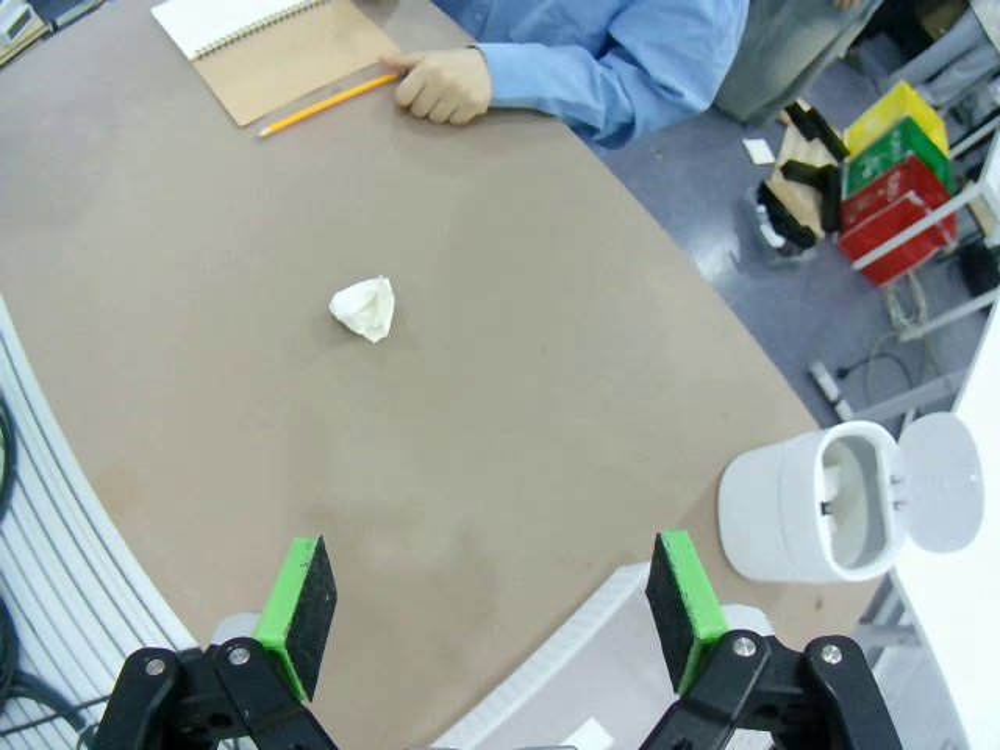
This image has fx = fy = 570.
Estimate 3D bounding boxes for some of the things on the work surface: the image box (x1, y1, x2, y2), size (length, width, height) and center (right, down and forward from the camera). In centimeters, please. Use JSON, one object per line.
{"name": "crumpled white paper", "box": [330, 277, 395, 342], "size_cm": [5.0, 4.9, 2.6], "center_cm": [-11.4, -5.9, 46.7]}

